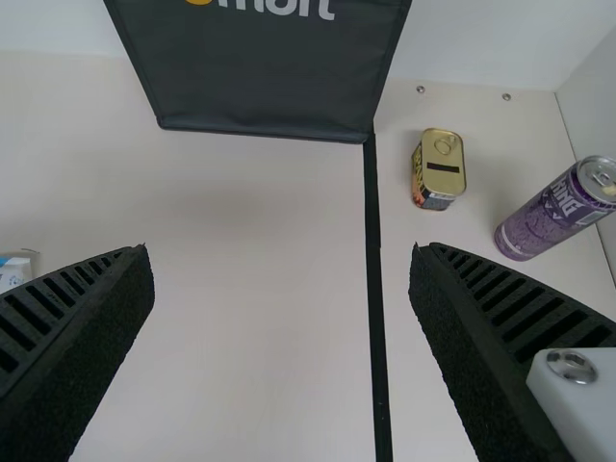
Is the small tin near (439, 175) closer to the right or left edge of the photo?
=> right
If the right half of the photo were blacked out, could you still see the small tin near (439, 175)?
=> no
